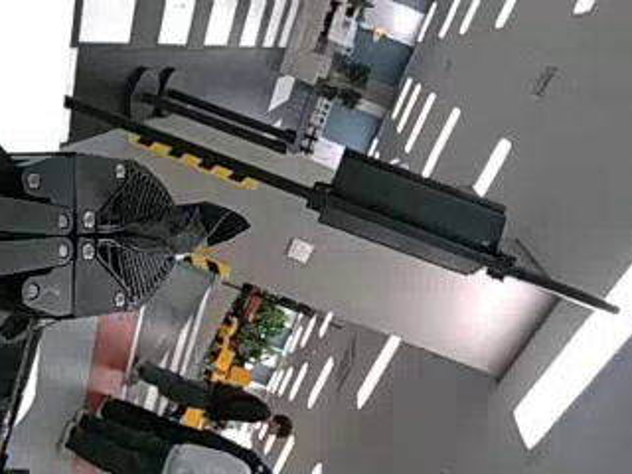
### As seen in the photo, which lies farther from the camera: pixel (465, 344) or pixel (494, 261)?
pixel (465, 344)

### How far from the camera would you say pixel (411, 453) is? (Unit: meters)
3.64 m

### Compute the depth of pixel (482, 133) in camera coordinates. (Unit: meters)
4.72 m

